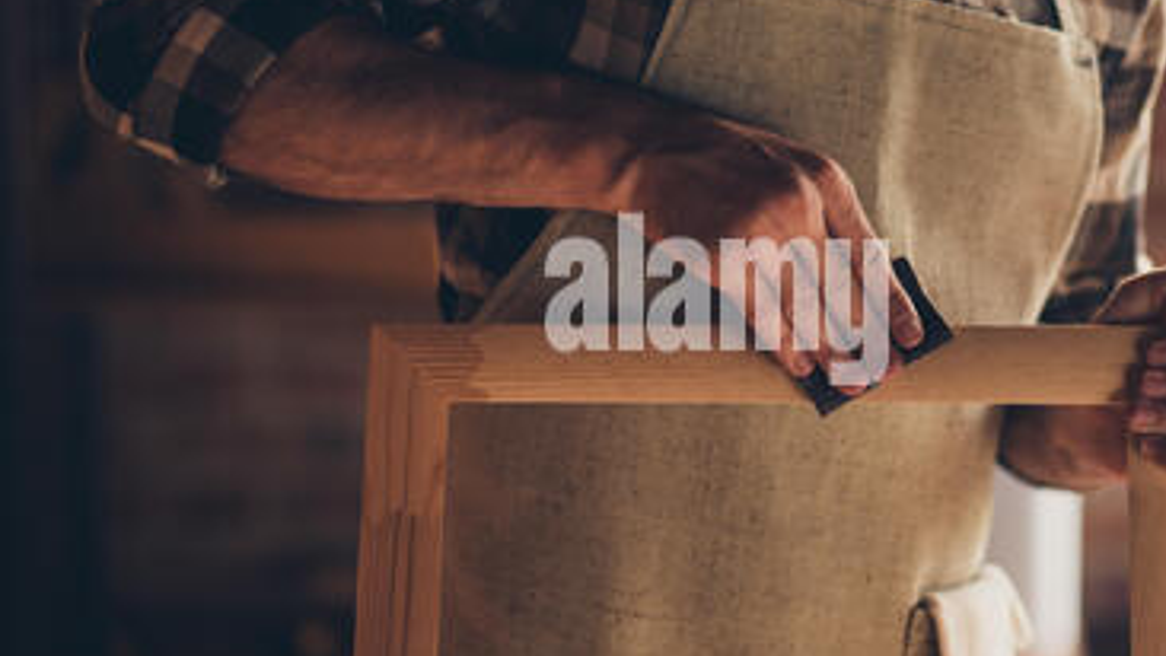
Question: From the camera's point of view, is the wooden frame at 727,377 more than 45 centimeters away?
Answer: yep

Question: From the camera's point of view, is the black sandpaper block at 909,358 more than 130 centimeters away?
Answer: nope

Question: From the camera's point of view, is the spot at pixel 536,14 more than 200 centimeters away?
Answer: nope

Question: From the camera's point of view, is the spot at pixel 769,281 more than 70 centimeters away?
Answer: yep

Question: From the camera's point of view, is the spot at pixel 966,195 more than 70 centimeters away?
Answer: yep

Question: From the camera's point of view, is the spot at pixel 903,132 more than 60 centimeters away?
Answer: yep

